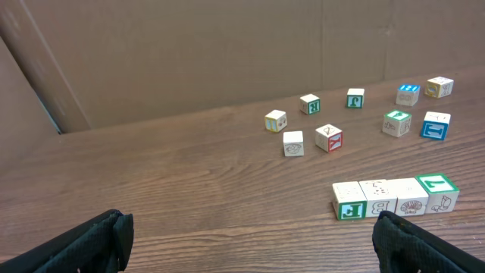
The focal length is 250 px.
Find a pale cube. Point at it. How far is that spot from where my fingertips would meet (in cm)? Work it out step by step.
Where the fingertips would meet: pixel (240, 224), depth ≈ 9.5 cm
Pale cube: pixel (381, 197), depth ≈ 26.1 cm
Forward = object depth - fingertip depth = 26.1 - 9.5 = 16.6 cm
Right of the fingertips ≈ 14.8 cm
Down from the fingertips ≈ 3.1 cm
Straight-line distance = √(forward² + right² + down²) = √(16.6² + 14.8² + 3.1²) = 22.5 cm
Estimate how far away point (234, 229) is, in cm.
29.5
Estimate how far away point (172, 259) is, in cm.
27.4
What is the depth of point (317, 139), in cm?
40.4
